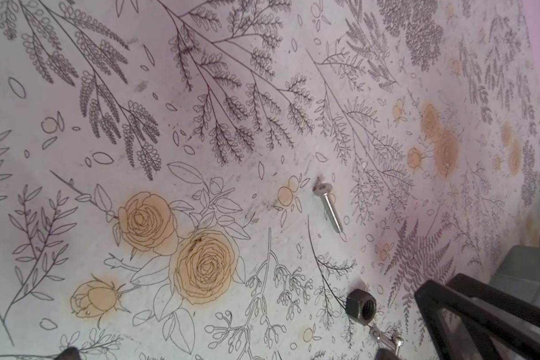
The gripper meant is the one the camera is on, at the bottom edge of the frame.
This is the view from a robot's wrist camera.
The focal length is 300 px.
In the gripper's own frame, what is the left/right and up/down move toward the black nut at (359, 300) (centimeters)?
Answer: Move 9 cm to the right and 7 cm down.
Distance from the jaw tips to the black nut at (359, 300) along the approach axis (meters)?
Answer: 0.10 m or so.
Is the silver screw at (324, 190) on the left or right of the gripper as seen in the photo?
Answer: I'd say right.
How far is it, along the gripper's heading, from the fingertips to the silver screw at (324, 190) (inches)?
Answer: Something like 4 in.
